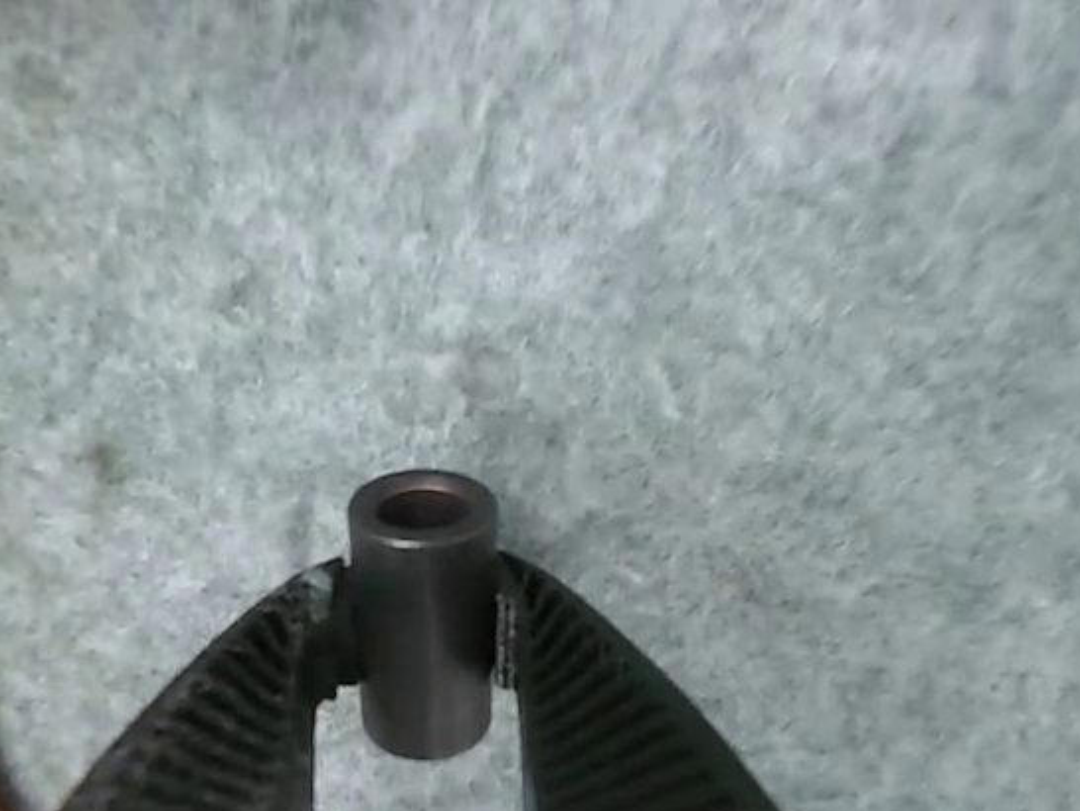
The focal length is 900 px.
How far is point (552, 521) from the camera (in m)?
0.14
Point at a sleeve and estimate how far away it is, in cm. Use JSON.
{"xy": [426, 564], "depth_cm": 11.2}
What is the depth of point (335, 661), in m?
0.12
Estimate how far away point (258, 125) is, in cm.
12.0
